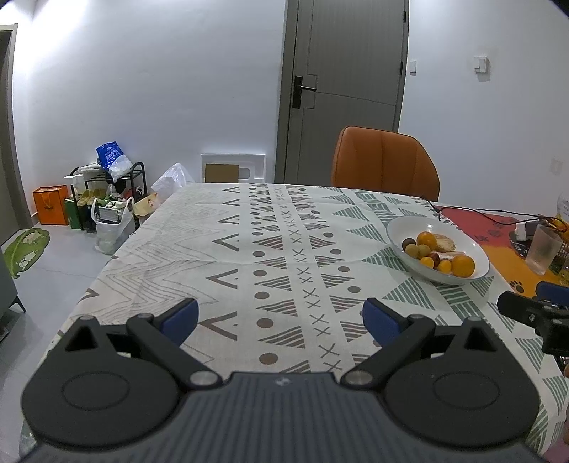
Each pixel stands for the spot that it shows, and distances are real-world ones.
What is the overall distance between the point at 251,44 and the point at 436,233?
1658 mm

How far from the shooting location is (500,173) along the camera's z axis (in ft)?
2.720

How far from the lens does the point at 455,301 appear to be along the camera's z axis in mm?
328

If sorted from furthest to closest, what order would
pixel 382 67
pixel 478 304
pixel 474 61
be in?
pixel 382 67 → pixel 474 61 → pixel 478 304

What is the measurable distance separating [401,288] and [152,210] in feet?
5.733

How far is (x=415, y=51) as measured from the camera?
1325 mm

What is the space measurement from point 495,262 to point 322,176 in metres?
1.555

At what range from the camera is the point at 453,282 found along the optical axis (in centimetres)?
33.3

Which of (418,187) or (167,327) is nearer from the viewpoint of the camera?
(167,327)

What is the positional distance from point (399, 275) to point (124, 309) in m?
0.388

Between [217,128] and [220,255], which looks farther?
[217,128]

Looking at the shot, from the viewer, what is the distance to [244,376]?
6.0cm

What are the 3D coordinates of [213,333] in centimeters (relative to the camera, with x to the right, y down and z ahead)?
(-7.4, 10.3, 26.6)

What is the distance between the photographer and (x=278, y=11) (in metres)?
1.289

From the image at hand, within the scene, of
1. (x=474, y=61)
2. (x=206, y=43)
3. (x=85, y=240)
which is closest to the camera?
(x=474, y=61)

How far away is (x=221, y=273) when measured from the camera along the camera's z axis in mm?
360

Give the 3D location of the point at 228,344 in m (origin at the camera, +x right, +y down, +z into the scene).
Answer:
(-0.056, 0.111, 0.256)

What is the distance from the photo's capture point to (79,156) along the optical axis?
5.371 ft

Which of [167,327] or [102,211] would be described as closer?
[167,327]

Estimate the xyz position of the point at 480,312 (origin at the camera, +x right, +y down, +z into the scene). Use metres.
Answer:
(0.299, 0.112, 0.306)

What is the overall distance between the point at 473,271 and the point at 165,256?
49.8 cm

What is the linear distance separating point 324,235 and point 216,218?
0.208 metres

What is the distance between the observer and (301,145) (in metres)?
1.788
